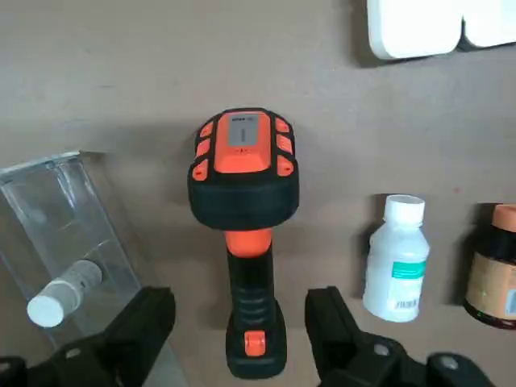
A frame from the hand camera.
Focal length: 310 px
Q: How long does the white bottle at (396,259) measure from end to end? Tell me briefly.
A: Probably 4.1 in.
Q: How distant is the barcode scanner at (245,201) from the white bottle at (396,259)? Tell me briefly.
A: Best guess: 5.7 in.
